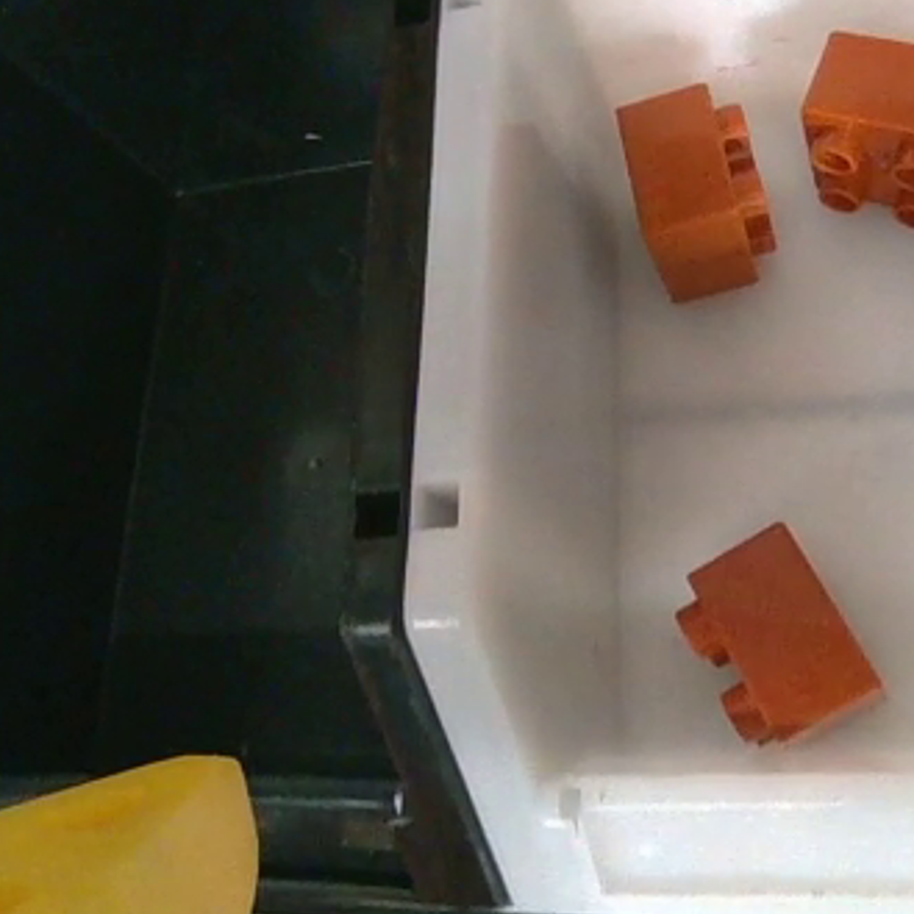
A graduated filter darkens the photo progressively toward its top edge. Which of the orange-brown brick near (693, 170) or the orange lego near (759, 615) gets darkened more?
The orange-brown brick.
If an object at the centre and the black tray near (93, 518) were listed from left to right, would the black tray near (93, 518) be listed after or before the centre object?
Before.
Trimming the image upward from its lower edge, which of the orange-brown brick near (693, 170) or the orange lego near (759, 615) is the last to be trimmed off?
The orange-brown brick.
